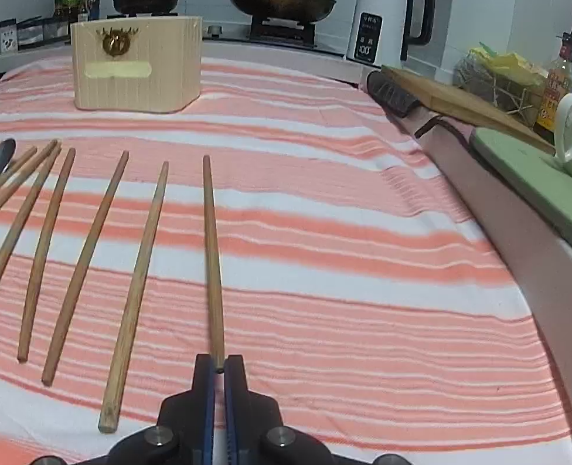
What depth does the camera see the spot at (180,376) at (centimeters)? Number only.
13
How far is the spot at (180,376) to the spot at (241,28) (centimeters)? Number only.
134
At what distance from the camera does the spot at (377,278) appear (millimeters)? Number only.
210
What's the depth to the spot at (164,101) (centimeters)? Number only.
41
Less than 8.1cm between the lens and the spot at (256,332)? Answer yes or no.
no
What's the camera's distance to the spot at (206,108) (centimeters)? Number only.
45
